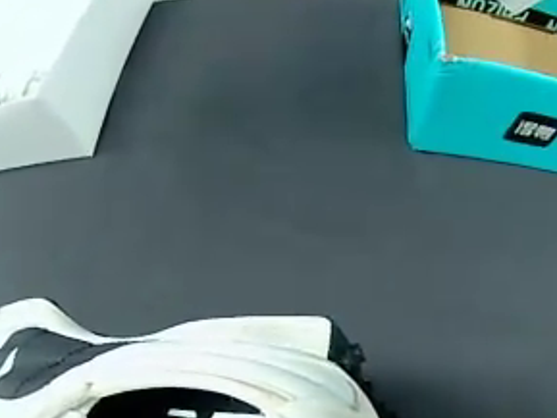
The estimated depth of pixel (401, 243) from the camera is forty centimetres.
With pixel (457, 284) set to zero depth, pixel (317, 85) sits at eleven centimetres.
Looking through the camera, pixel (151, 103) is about fifty-one centimetres away.
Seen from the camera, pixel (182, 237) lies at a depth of forty-three centimetres.
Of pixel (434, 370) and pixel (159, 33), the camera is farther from pixel (159, 33).
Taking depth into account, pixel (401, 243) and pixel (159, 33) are forty-seven centimetres apart.
